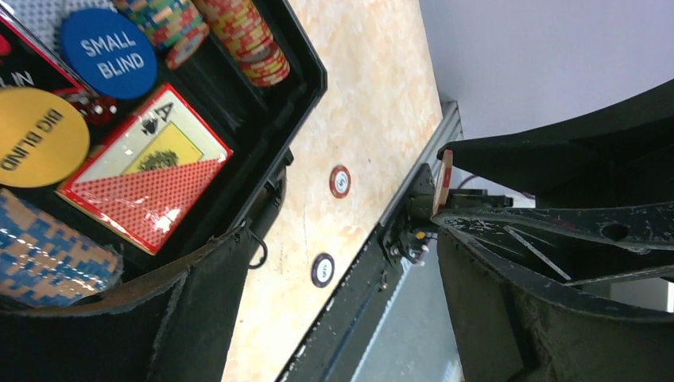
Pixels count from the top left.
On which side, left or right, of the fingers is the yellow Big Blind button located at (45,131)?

left

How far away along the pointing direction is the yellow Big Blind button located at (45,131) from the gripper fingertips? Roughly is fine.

0.05 m

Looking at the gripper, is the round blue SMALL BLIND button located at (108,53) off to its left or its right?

left

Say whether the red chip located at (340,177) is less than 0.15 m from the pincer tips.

no

